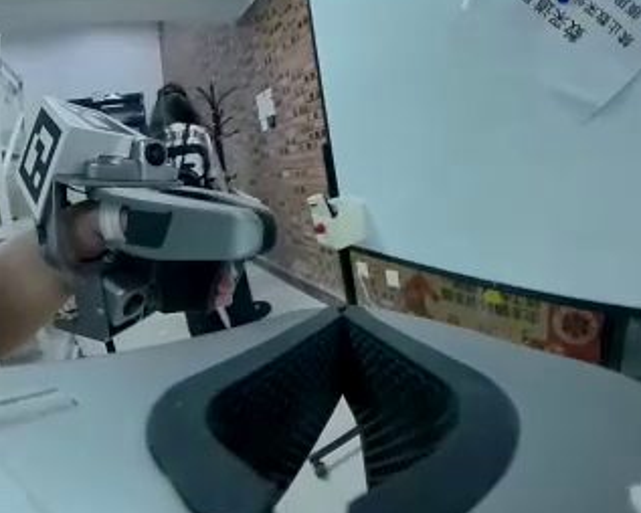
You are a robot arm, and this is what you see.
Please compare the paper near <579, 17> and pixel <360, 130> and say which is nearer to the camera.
The paper near <579, 17>
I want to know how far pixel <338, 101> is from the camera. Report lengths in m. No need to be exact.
Around 0.74 m
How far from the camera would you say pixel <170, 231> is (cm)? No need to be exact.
Around 16 cm
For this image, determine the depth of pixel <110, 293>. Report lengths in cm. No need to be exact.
Around 18 cm
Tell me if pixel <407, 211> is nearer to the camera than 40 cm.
No
